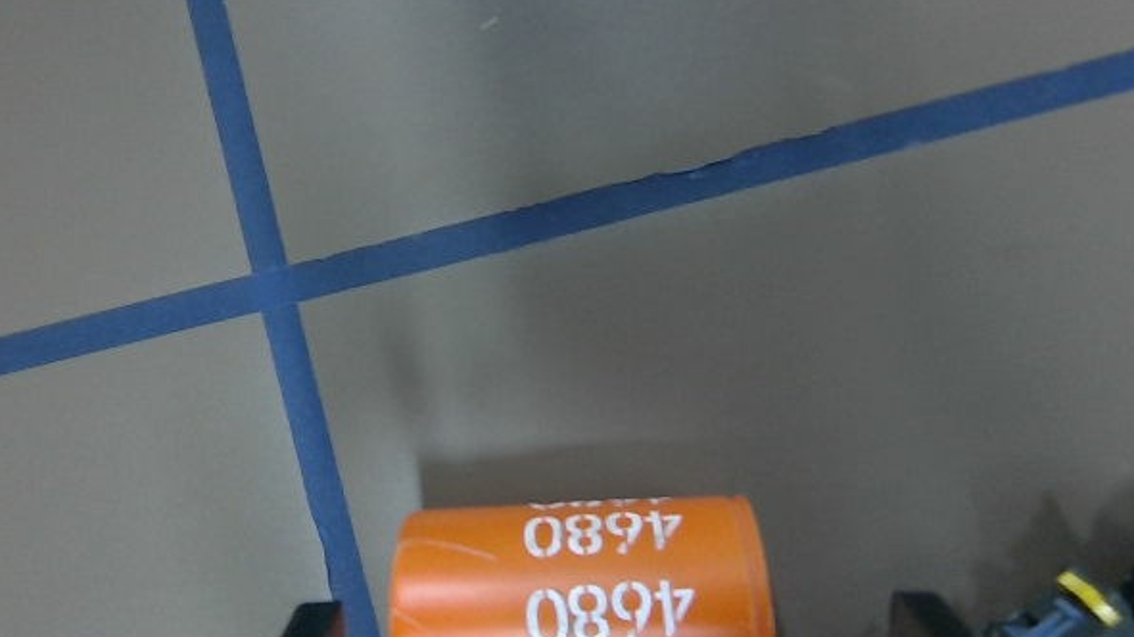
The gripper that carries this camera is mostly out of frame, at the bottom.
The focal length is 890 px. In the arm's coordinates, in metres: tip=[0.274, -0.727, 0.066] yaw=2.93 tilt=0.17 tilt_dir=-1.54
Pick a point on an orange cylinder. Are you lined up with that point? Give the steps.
Orange cylinder: pixel (584, 607)
Going straight down, the gripper lands at: (606, 579)
Offset right in the image ≈ -0.004 m
Offset up in the image ≈ -0.006 m
Image right, in the arm's axes = (cos(yaw), sin(yaw)) = (cos(2.93), sin(2.93)) = (-0.978, 0.210)
Image up, in the arm's axes = (-sin(yaw), cos(yaw)) = (-0.210, -0.978)
Move = offset right × image right + offset up × image up = -0.004 × (-0.978, 0.210) + (-0.006) × (-0.210, -0.978) = (0.005, 0.005) m
Goal = tip + move = (0.274, -0.727) + (0.005, 0.005) = (0.279, -0.722) m
Length of the move = √(0.005² + 0.005²) = 0.007 m
Lined up (within 0.02 m)? 0.007 < 0.02, so yes
